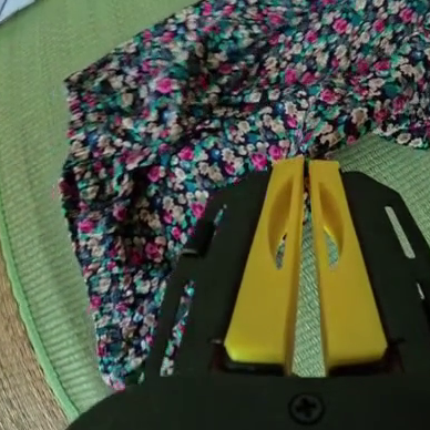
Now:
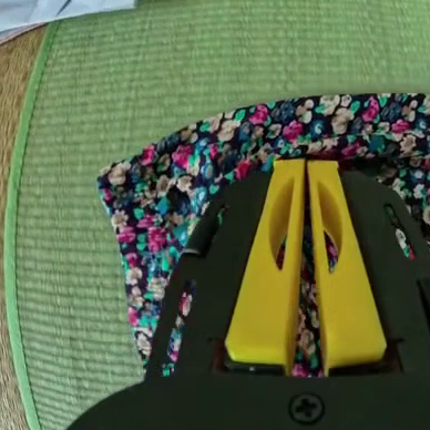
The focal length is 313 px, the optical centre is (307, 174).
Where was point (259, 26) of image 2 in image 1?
out of view
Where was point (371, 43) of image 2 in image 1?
out of view
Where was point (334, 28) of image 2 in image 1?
out of view
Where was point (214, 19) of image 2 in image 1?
out of view
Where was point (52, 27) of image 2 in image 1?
out of view
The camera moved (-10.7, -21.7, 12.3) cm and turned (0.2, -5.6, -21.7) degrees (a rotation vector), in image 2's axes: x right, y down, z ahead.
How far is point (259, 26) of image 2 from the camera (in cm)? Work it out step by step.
Match in image 1: out of view, so can't triangulate
Estimated depth: about 21.5 cm
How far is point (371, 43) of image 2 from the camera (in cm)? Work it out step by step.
Match in image 1: out of view, so can't triangulate
Estimated depth: about 22.4 cm
